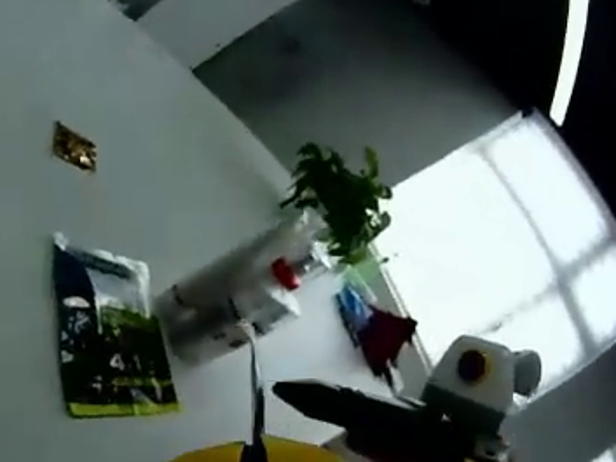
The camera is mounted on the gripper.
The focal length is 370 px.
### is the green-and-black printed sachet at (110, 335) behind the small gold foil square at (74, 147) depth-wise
no

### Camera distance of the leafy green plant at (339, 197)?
107.7 cm

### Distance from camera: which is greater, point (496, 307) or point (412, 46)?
point (412, 46)

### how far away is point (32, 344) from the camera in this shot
19.0 cm

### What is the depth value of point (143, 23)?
230.1 cm

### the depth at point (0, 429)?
13.4 cm

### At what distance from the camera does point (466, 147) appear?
256.1 cm

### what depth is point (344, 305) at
122.2 cm

